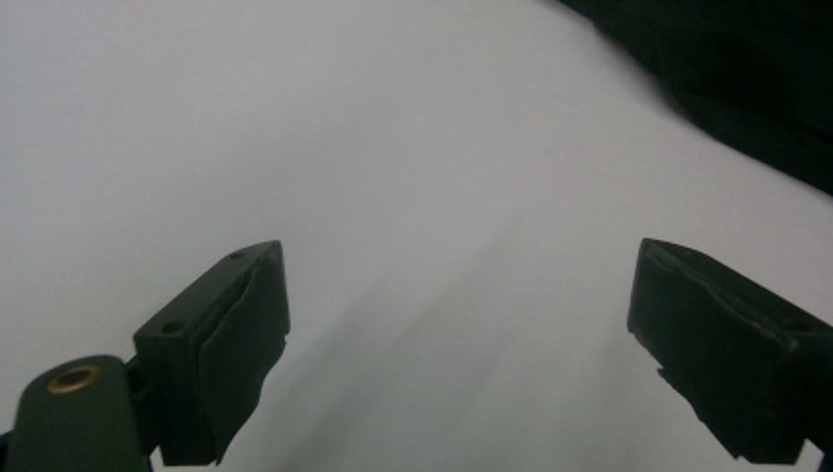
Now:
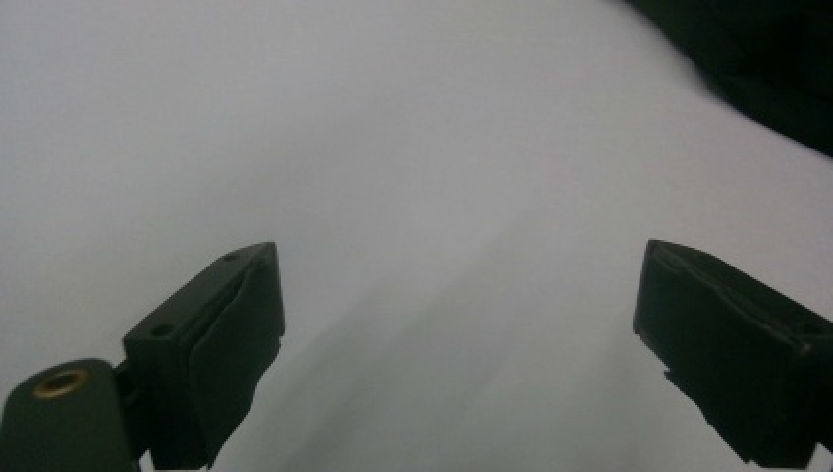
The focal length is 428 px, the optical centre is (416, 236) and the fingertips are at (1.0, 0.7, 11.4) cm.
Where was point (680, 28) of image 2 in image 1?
[643, 48]
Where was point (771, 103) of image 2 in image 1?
[733, 121]
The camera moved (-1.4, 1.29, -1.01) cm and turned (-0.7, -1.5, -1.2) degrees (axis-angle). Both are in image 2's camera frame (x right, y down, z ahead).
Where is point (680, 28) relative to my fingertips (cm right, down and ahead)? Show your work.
In image 1: (643, 48)
Lens distortion: small
Corrected for the turn = (643, 48) rotated by (0.7, 1.5, 1.2) degrees = (663, 44)
Parallax in x = 663 - 680 = -17 px
Pixels from centre = 663 - 416 = 247 px
Depth = (focal length · move right - pixels from centre · move ahead) / parallax = (428 · (-1.4) - 247 · (-1.01)) / (-17) = (-599.2 - (-249.47)) / (-17) = -349.73 / (-17) = 20.6 cm
Right of the camera ≈ 12.9 cm
Down from the camera ≈ -10.1 cm
Offset = (right, down, depth) - fingertips = (12.9, -10.1, 20.6) - (1.0, 0.7, 11.4) = (11.9, -10.8, 9.2) cm
If I closed now, would that point be between the fingertips? no
